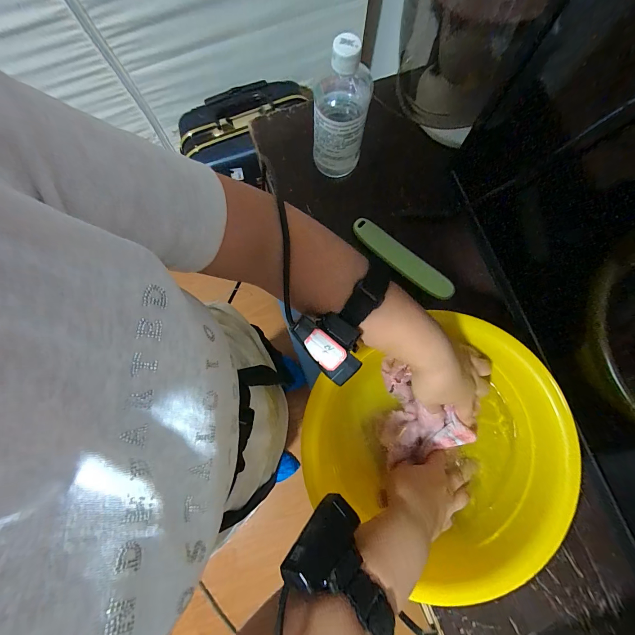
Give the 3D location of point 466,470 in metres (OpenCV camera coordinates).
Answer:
(0.180, 0.185, 0.384)

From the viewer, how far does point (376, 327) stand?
28.3cm

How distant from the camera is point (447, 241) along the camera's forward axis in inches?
18.49

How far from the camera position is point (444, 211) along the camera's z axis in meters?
0.456

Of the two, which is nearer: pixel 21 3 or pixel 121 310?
pixel 121 310

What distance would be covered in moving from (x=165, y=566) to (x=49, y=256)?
0.552 feet

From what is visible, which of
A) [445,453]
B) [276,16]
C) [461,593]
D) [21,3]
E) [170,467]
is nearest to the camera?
[170,467]

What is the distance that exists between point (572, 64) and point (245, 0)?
706 millimetres

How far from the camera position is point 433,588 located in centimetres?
31.0

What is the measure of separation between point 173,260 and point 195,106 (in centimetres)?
84.2

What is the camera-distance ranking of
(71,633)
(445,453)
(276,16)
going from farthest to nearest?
(276,16), (445,453), (71,633)

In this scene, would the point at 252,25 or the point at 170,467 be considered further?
the point at 252,25

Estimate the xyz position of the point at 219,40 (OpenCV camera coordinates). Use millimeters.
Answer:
(-226, -638, 734)

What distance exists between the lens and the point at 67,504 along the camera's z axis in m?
0.156

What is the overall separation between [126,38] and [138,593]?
941mm

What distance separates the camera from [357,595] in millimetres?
246

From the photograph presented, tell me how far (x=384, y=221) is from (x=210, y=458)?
404 mm

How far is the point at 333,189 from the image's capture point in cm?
49.5

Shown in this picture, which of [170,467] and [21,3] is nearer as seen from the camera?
[170,467]

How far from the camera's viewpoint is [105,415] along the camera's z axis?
16.7 cm

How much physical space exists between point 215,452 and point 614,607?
53.0 centimetres

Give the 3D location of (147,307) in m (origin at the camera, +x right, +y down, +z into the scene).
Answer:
(-0.094, -0.005, 0.177)

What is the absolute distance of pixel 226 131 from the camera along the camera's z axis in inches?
31.15
